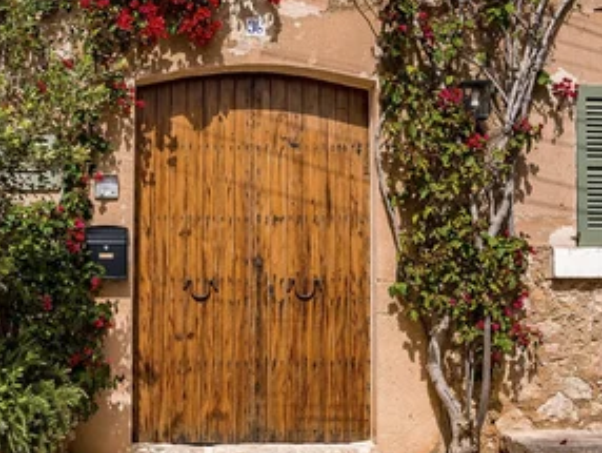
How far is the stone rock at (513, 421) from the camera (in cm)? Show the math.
Endpoints: (493, 421), (532, 421)
Real size ≈ 26.4 cm
Size in pixels = 532 - 493 = 39 px
Focal length ≈ 920 px
Distance = focal length · real size / size in pixels = 920 · 26.4 / 39 = 622.8 cm
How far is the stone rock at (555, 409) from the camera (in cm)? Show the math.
Endpoints: (536, 410), (578, 410)
Real size ≈ 28.3 cm
Size in pixels = 578 - 536 = 42 px
Distance = focal length · real size / size in pixels = 920 · 28.3 / 42 = 619.9 cm
